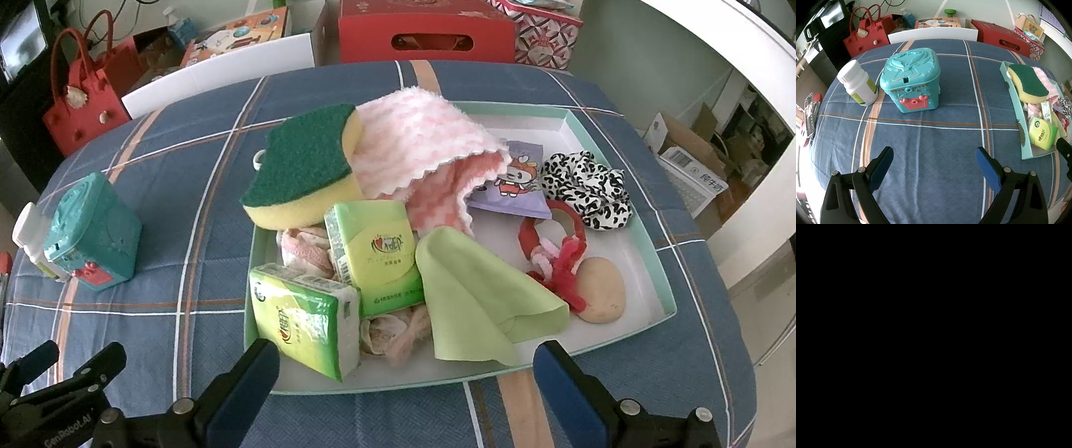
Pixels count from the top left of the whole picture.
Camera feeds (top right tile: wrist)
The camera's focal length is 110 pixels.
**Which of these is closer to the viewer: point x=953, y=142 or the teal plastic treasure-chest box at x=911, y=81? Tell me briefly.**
Pretty sure it's the teal plastic treasure-chest box at x=911, y=81.

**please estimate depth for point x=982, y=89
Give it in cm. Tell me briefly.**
It's roughly 19.5 cm from the lens.

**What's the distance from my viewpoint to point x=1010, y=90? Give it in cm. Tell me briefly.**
Its depth is about 17.9 cm.

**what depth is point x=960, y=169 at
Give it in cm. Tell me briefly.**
Around 13.7 cm.

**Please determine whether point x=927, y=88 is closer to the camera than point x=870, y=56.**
Yes.

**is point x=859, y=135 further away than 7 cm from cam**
Yes.

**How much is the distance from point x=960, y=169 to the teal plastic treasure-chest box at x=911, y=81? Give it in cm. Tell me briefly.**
I'd say 13.4 cm.

